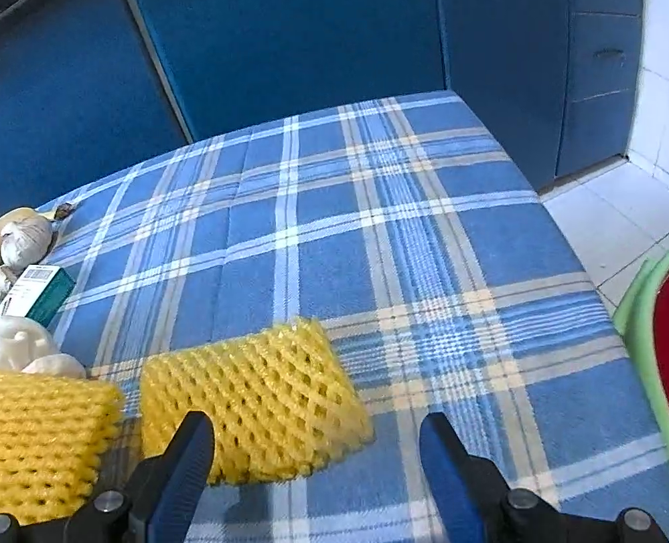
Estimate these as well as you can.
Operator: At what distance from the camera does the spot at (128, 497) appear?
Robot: ~0.070 m.
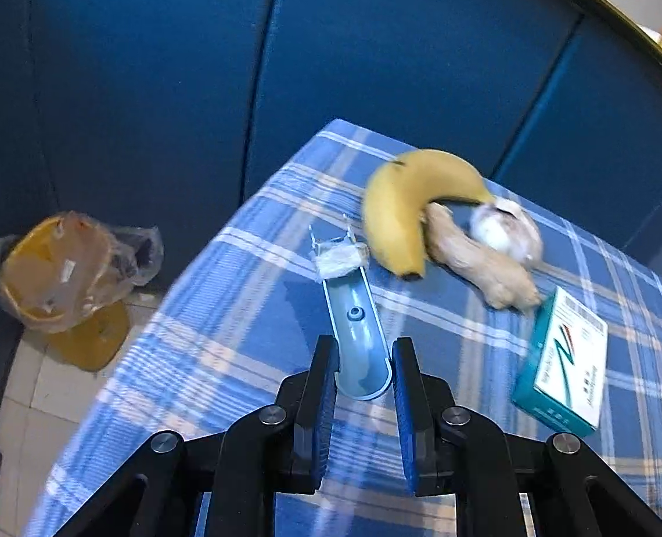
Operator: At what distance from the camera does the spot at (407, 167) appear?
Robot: ~0.219 m.
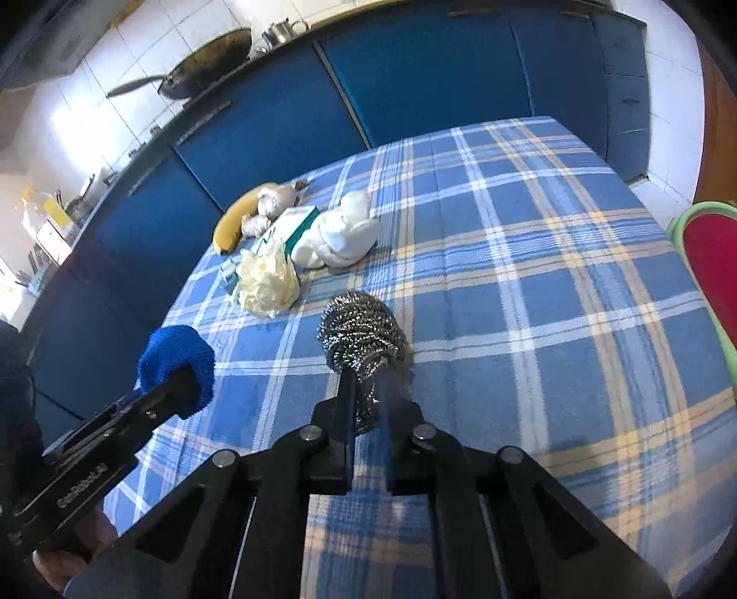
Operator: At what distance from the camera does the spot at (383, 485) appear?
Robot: ~0.116 m.
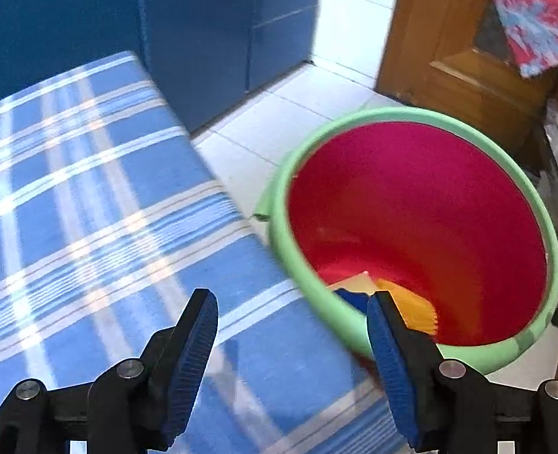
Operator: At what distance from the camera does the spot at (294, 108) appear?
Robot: ~1.208 m.
